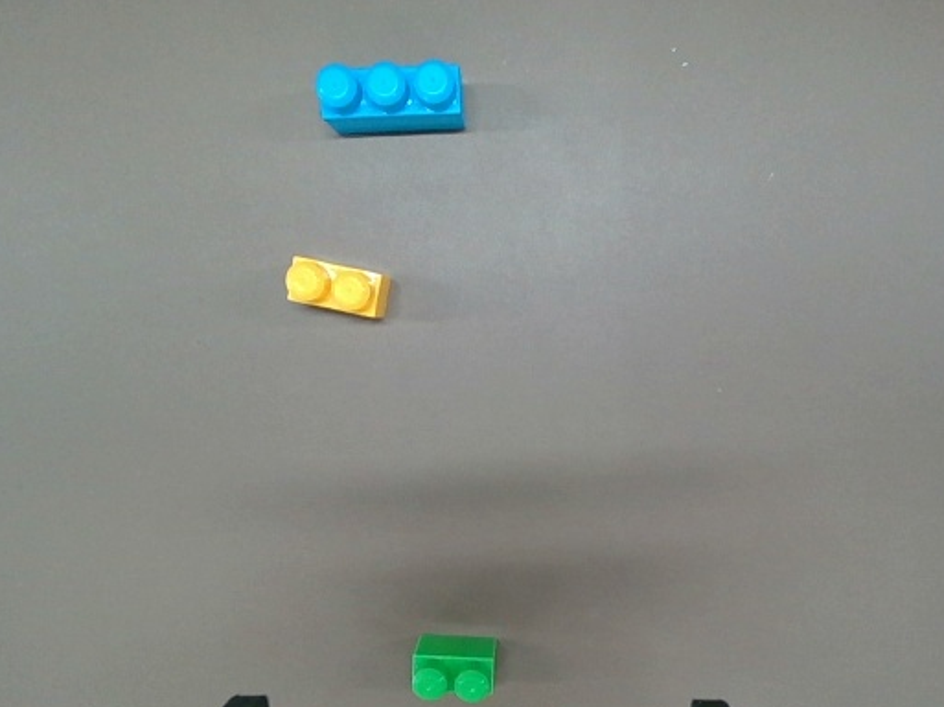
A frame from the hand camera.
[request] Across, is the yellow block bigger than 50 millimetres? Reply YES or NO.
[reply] NO
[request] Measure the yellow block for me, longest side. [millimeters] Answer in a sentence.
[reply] The estimated length of the yellow block is 69 millimetres.
